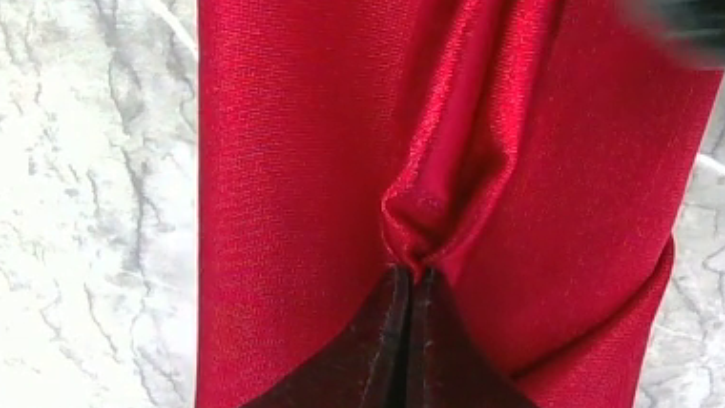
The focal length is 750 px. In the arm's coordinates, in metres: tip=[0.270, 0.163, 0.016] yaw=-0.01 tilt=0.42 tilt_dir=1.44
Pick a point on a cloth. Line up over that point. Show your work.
Cloth: pixel (432, 94)
Going straight down, the gripper lands at: (412, 271)
Offset right in the image ≈ 0.005 m
Offset up in the image ≈ 0.040 m
Image right, in the arm's axes = (cos(yaw), sin(yaw)) = (cos(-0.01), sin(-0.01)) = (1.000, -0.010)
Image up, in the arm's axes = (-sin(yaw), cos(yaw)) = (0.010, 1.000)
Move = offset right · image right + offset up · image up = 0.005 · (1.000, -0.010) + 0.040 · (0.010, 1.000) = (0.005, 0.040) m
Target = tip + move = (0.270, 0.163) + (0.005, 0.040) = (0.275, 0.203) m
Length of the move = √(0.005² + 0.040²) = 0.040 m
Lined up to begin with (within 0.02 m)? 0.040 ≥ 0.02, so no
